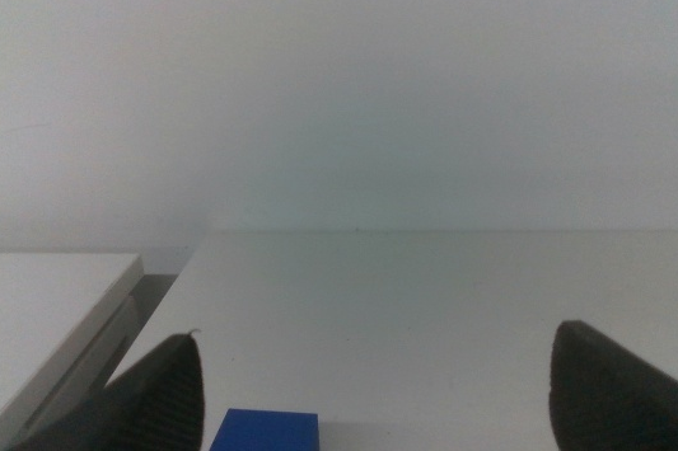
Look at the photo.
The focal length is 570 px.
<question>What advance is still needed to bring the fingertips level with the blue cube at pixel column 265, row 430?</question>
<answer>Roughly 14.2cm.</answer>
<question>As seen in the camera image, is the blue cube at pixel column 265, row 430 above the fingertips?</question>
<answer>No.</answer>
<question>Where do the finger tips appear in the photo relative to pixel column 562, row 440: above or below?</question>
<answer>Above.</answer>
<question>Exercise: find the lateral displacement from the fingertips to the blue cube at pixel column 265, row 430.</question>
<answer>Left by 5.3cm.</answer>
